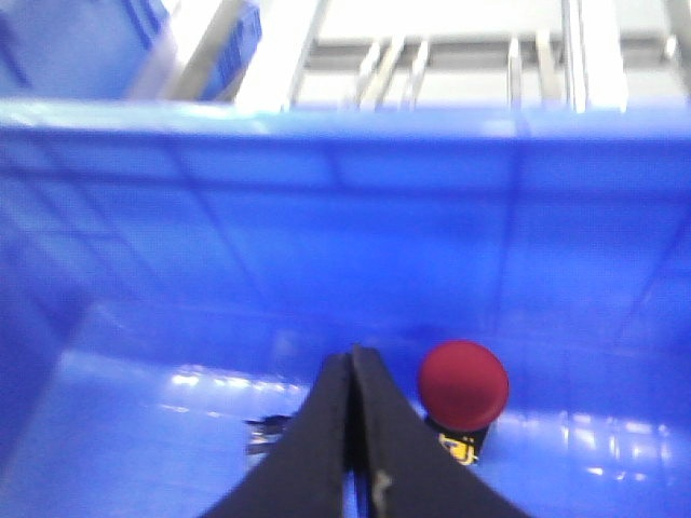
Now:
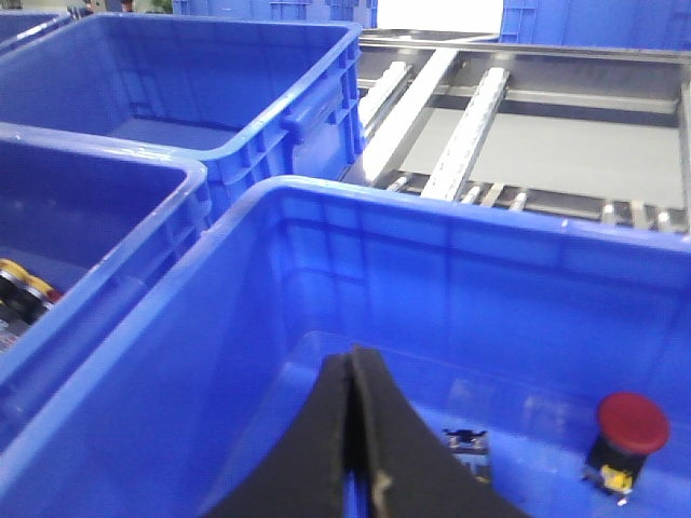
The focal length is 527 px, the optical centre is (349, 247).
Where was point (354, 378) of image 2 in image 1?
on the gripper
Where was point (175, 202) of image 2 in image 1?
out of view
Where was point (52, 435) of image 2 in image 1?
out of view
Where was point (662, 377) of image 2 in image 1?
[512, 296]
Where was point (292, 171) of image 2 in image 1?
[29, 83]
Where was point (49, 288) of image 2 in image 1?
out of view
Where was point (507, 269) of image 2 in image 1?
[278, 196]
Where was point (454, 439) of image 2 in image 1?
[257, 431]
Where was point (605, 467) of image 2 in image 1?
[442, 436]
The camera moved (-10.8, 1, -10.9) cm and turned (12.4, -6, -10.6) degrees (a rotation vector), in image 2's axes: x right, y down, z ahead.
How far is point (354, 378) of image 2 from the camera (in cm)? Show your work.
In image 1: it moves with the camera, so can't triangulate
Estimated depth ≈ 9.9 cm
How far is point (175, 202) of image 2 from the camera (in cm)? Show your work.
In image 1: out of view, so can't triangulate
Estimated depth ≈ 37.0 cm
